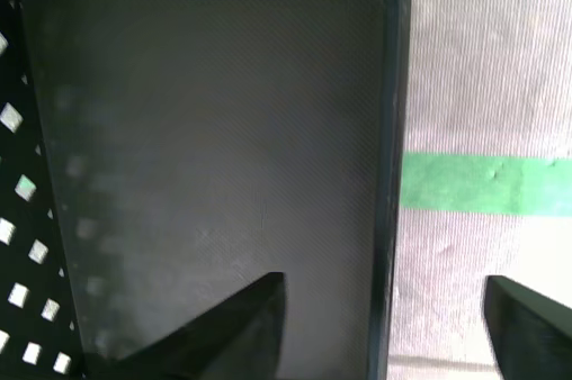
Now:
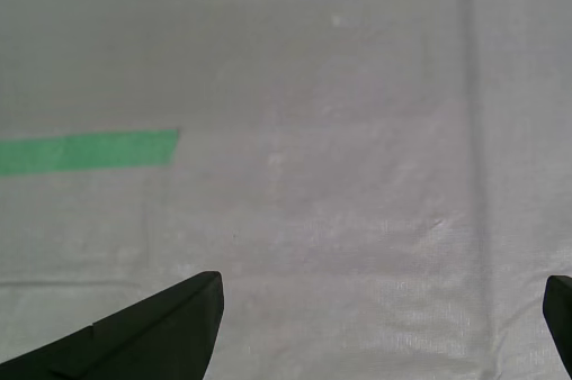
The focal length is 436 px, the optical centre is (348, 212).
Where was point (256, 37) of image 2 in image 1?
out of view
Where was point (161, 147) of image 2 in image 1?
out of view
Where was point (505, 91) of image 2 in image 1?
out of view
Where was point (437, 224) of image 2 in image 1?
out of view
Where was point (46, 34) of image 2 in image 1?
out of view
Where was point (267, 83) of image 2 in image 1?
out of view
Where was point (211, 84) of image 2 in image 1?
out of view
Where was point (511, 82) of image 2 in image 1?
out of view
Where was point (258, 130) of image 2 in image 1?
out of view
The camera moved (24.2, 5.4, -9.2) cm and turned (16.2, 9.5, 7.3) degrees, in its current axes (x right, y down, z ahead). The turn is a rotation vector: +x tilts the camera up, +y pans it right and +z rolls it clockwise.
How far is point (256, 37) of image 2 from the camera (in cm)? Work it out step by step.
Match in image 1: out of view, so can't triangulate
Estimated depth ≈ 23.6 cm
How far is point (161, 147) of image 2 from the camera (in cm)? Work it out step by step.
Match in image 1: out of view, so can't triangulate
Estimated depth ≈ 23.7 cm
